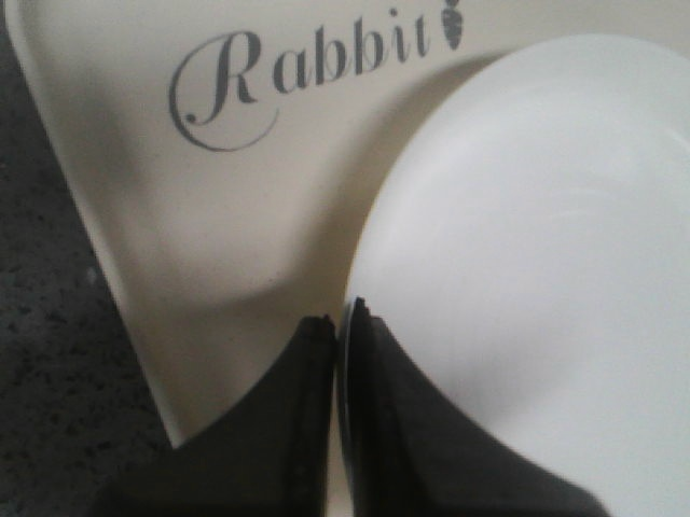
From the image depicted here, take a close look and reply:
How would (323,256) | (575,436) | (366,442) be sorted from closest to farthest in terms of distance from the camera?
1. (366,442)
2. (323,256)
3. (575,436)

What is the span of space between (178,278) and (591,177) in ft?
0.468

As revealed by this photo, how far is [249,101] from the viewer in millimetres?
150

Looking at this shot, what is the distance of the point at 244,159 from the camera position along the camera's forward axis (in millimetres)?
146

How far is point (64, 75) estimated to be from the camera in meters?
0.129

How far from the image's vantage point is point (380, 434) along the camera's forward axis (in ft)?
0.271

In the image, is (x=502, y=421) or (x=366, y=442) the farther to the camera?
(x=502, y=421)

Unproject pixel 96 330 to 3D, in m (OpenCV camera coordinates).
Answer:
(-0.060, 0.023, 0.129)

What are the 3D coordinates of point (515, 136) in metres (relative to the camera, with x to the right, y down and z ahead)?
(0.057, -0.033, 0.178)

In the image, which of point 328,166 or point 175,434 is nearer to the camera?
point 175,434

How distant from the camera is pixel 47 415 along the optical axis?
4.84 inches

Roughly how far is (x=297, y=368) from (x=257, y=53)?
3.80 inches

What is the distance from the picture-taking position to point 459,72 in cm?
17.6

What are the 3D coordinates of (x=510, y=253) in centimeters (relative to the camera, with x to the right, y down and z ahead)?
(5.4, 0.6, 17.4)

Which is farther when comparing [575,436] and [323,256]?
[575,436]

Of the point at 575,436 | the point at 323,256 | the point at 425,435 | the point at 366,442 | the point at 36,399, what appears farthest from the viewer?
the point at 575,436

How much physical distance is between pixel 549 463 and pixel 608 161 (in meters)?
0.105

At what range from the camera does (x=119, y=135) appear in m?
0.136

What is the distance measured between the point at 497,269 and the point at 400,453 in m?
0.111

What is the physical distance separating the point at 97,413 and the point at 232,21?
4.33 inches

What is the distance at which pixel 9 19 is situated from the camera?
0.430ft

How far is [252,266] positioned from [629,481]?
0.146 m

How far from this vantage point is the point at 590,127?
0.187m
